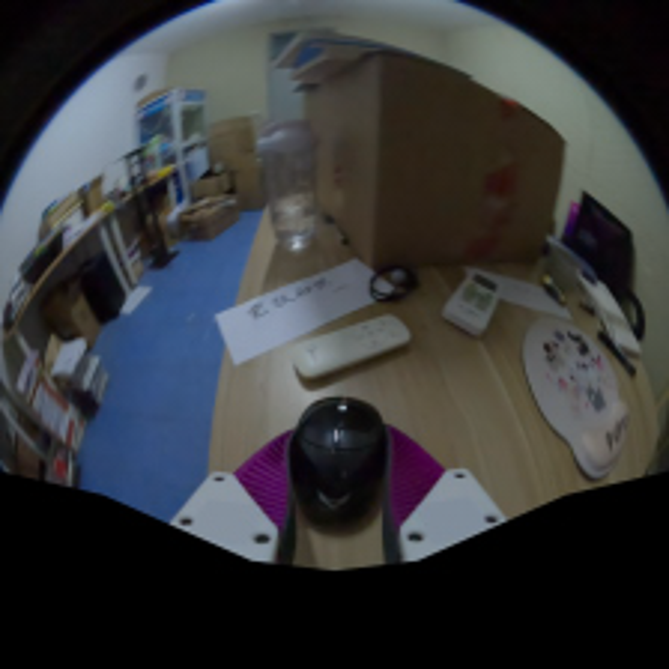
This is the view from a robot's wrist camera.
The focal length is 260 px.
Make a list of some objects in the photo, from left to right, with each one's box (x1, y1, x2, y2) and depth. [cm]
- brown cardboard box: [179, 197, 239, 242], 198.1 cm
- brown cardboard box: [191, 173, 230, 200], 224.6 cm
- brown cardboard box: [209, 116, 257, 167], 207.6 cm
- white paper sheet: [215, 260, 373, 364], 28.8 cm
- brown cardboard box: [233, 155, 266, 209], 241.7 cm
- clear plastic bottle: [257, 119, 317, 251], 28.7 cm
- white remote control: [293, 317, 409, 379], 24.4 cm
- brown cardboard box: [305, 51, 564, 269], 24.9 cm
- white air conditioner remote: [442, 272, 499, 334], 29.2 cm
- white paper sheet: [466, 266, 570, 320], 34.5 cm

